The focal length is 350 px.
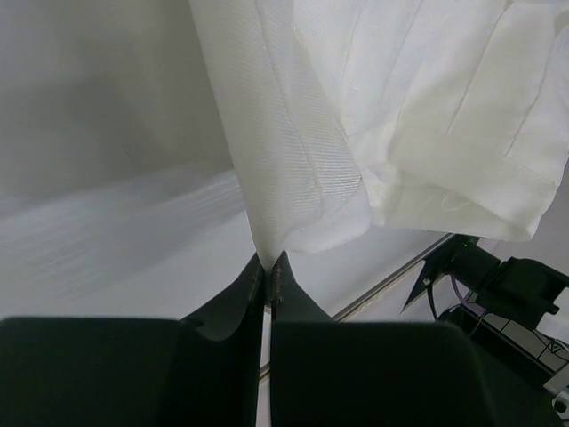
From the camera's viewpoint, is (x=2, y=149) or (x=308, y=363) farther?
(x=2, y=149)

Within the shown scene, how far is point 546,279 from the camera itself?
1.507 feet

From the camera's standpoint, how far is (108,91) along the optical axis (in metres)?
0.123

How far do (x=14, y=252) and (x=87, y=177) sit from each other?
0.039 m

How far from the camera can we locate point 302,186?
0.145 meters

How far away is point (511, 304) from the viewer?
47.0 centimetres

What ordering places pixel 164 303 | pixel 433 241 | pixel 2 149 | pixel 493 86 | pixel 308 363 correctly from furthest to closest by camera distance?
pixel 433 241
pixel 493 86
pixel 164 303
pixel 2 149
pixel 308 363

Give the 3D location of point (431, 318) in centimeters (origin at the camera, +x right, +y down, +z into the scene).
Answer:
(31.6, 21.7, 74.6)

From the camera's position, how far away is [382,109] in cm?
23.4

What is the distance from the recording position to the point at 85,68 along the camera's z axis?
0.377 ft

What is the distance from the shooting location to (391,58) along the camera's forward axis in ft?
0.692

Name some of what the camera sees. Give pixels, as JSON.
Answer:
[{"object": "fabric", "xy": [292, 159]}]

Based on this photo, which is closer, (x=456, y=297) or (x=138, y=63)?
(x=138, y=63)

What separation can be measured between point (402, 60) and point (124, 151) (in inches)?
6.87

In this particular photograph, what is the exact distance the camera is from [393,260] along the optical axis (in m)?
0.417

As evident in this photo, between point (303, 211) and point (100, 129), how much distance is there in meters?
0.085

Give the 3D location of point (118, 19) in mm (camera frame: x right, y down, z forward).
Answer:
(-54, -65, 113)

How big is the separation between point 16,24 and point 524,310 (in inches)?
22.20
